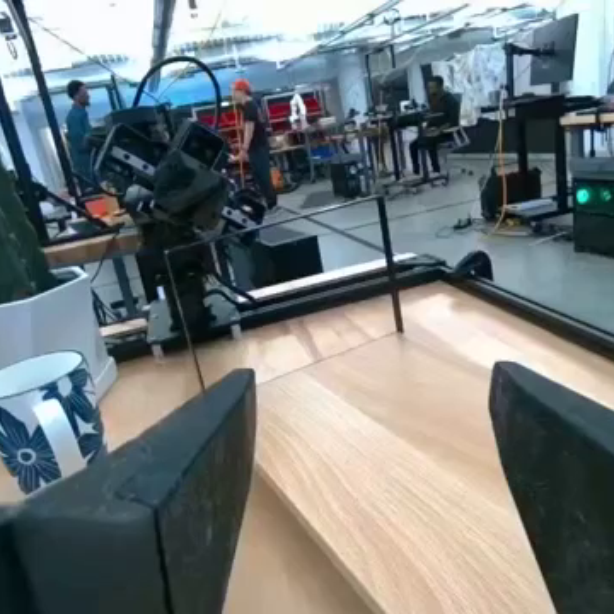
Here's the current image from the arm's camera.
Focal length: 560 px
Which way must you shift to be aligned with the blue-patterned mug at pixel column 43, row 425: left or right?
My answer: left.
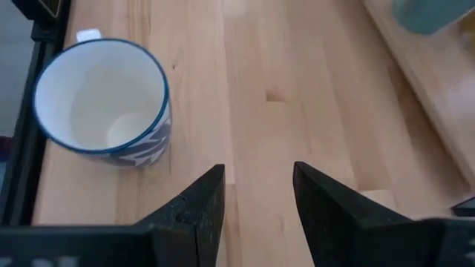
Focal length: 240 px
Which way must you shift to be aligned with the blue-rimmed mug: left or right?
My answer: left.
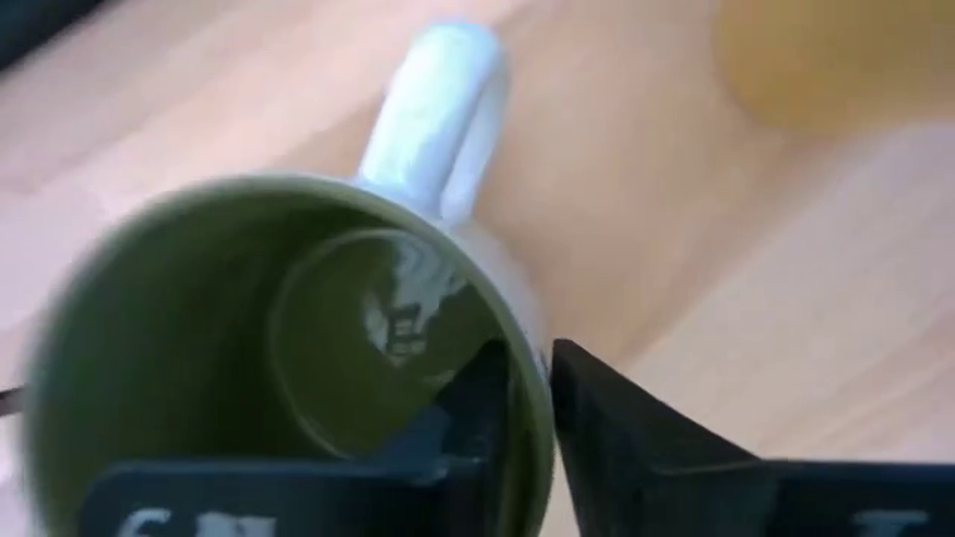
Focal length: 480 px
Which way must you shift to be aligned with the handle at pixel column 434, row 111: left or right?
My answer: left.
